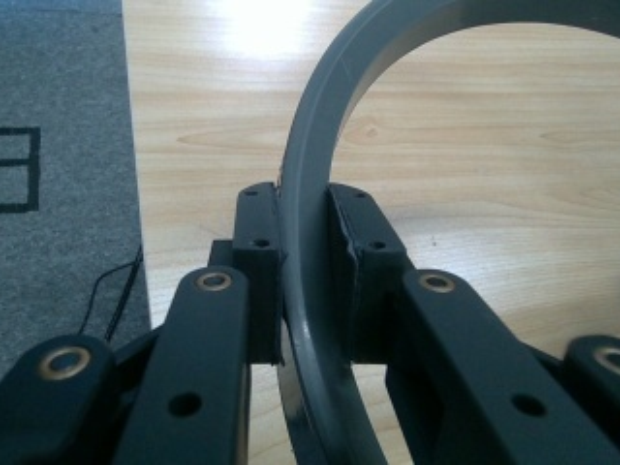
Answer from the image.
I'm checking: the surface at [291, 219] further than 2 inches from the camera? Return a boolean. true
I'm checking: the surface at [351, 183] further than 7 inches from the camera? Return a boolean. true
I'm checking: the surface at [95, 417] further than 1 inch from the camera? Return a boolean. true
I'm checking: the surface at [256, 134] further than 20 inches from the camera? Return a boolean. false
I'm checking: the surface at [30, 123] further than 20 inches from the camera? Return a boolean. true
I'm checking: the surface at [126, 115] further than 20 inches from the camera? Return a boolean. true
